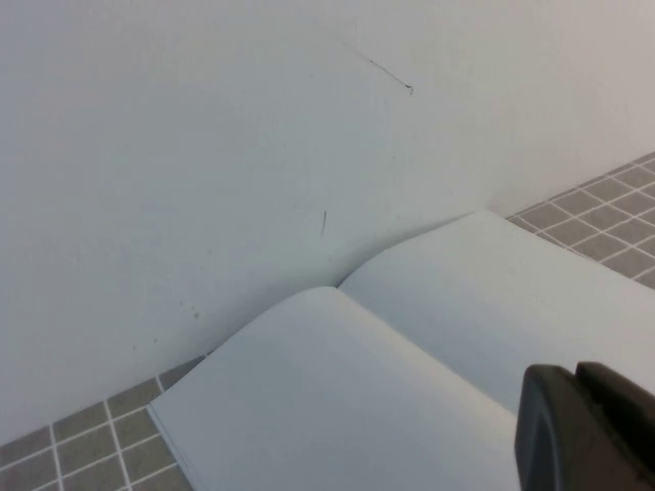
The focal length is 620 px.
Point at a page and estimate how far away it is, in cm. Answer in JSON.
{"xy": [319, 399], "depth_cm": 52.9}
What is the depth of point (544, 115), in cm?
71.1
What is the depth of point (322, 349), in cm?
57.6
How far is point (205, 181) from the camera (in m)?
0.542
